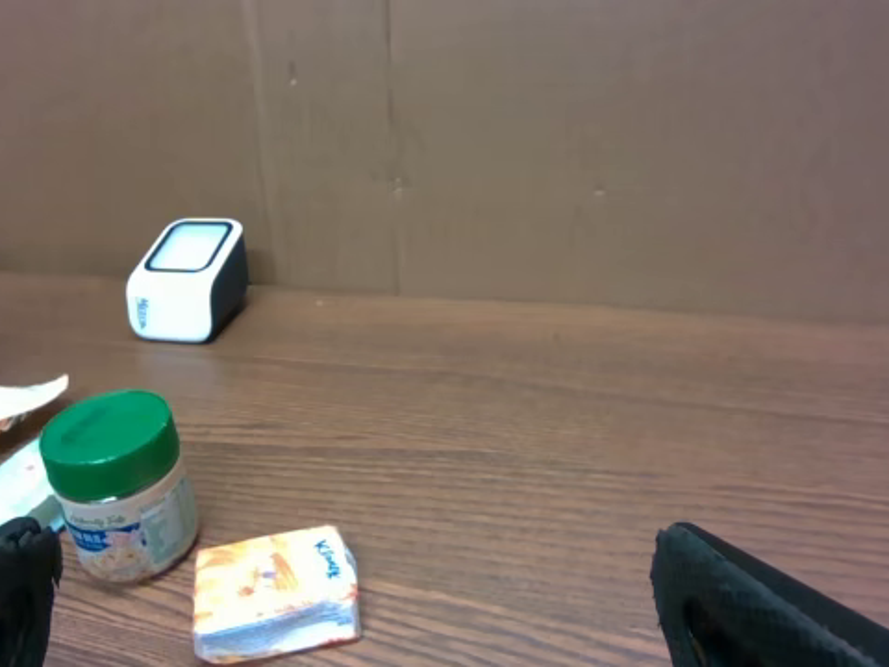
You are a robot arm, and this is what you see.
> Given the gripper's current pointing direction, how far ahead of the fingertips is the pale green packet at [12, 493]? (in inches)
Looks like 8.3 inches.
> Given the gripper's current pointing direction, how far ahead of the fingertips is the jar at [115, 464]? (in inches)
Looks like 6.4 inches.
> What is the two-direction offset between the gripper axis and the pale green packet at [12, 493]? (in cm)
Shift 21.4 centimetres left and 16.5 centimetres down.
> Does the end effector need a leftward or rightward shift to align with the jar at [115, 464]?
Looks like left.
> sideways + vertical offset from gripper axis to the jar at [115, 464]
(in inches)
It's 4.8 inches left and 4.2 inches down.
